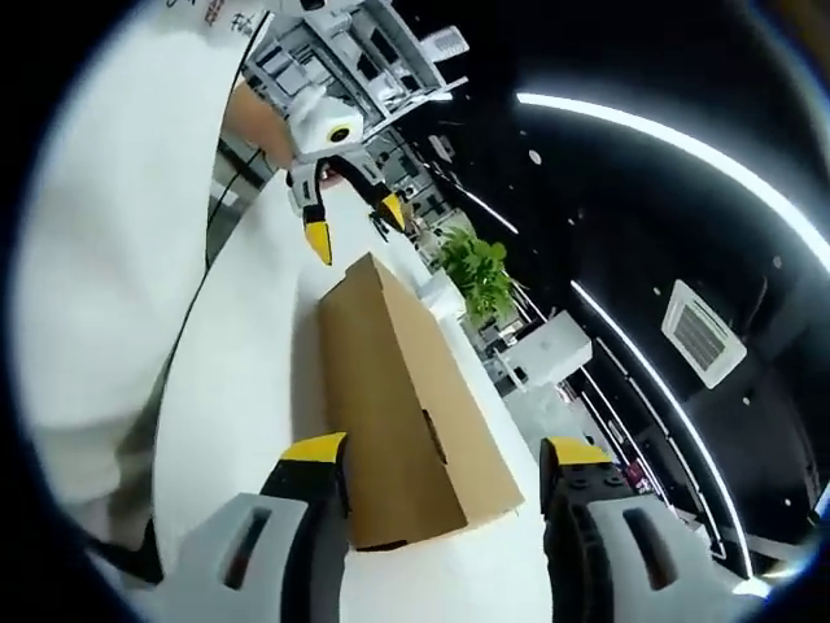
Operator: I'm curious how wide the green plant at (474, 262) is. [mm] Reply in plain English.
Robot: The green plant at (474, 262) has a width of 188 millimeters.
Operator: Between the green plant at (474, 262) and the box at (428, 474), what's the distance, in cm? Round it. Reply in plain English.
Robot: Straight-line distance, the green plant at (474, 262) to the box at (428, 474): 75 centimeters.
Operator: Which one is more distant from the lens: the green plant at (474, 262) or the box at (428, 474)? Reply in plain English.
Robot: Of the green plant at (474, 262) and the box at (428, 474), the camera is farther from the green plant.
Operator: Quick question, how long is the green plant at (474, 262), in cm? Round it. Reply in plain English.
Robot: The actual length of the green plant at (474, 262) is close to 34 centimeters.
